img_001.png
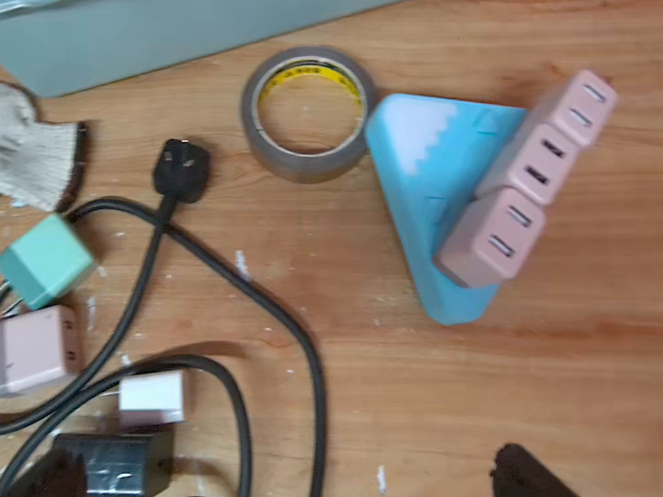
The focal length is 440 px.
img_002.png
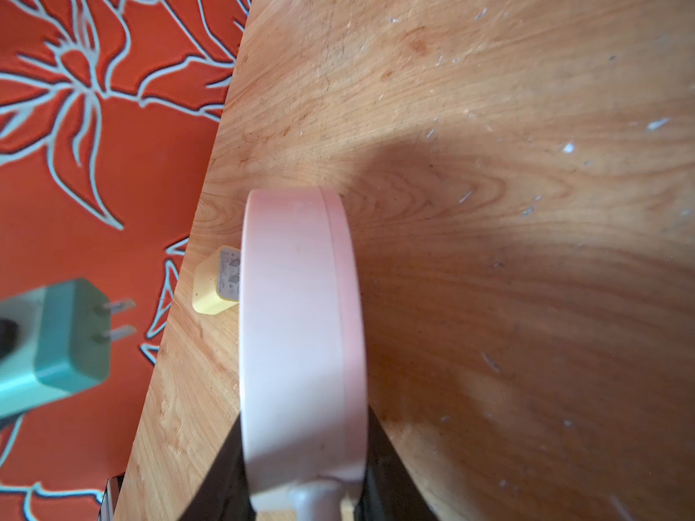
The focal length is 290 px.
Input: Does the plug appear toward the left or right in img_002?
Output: left
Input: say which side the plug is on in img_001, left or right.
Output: left
